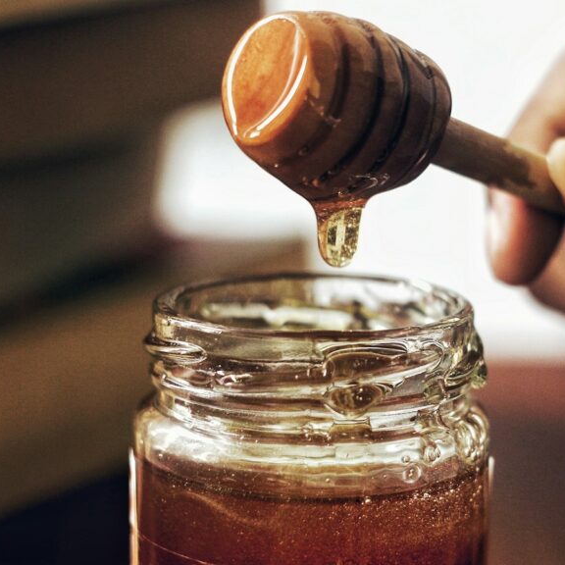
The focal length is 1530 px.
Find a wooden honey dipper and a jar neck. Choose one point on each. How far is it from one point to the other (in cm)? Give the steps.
Wooden honey dipper: at (358, 121), depth ≈ 23.3 cm
Jar neck: at (314, 357), depth ≈ 24.9 cm
Offset across the image ≈ 3.7 cm
Depth offset = 24.9 − 23.3 = 1.6 cm
Total distance = √(offset across the image² + depth offset²) = √(3.7² + 1.6²) = 4.0 cm
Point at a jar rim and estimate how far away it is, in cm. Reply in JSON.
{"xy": [208, 326], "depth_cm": 25.3}
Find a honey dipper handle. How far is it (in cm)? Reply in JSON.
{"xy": [498, 165], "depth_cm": 28.1}
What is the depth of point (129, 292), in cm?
42.0
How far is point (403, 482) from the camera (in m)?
0.251
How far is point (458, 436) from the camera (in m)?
0.263
